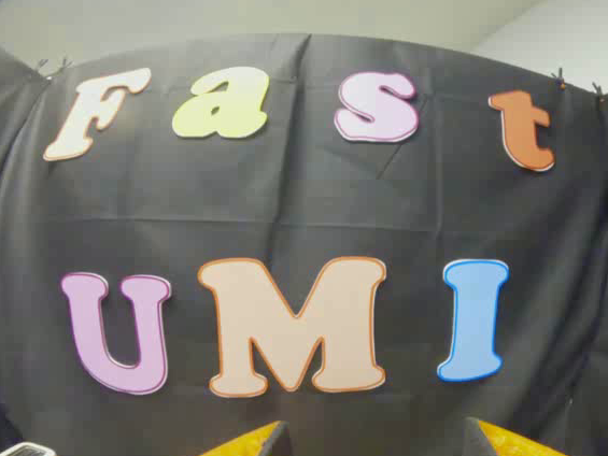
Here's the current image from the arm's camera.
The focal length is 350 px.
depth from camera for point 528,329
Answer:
Its depth is about 0.643 meters.
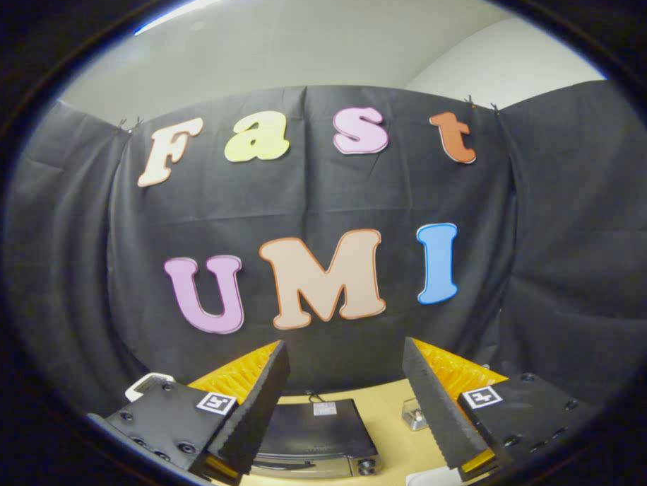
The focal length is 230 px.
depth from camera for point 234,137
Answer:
Its depth is about 0.706 meters.
